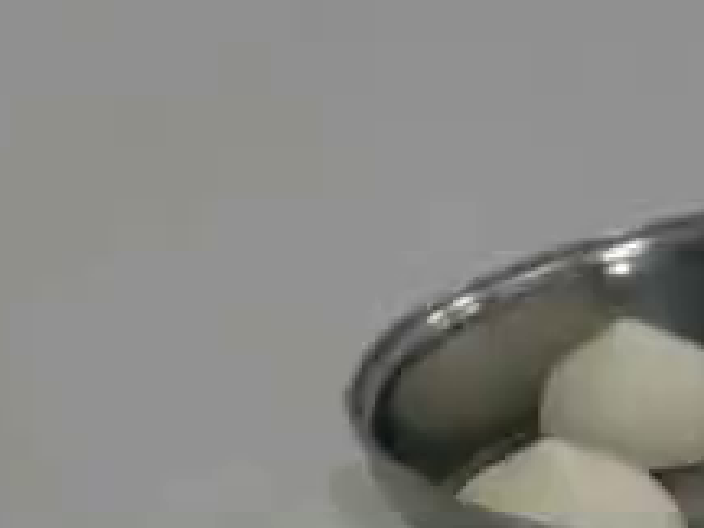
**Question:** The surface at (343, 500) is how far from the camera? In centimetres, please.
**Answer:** 35.5 centimetres

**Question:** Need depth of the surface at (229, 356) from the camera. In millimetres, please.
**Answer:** 698 millimetres

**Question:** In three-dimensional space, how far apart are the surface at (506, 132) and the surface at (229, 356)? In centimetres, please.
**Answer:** 21.8 centimetres

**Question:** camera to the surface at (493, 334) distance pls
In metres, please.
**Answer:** 0.476 metres

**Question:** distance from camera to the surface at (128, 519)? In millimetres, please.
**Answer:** 706 millimetres

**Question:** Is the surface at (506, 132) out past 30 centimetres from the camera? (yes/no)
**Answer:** yes

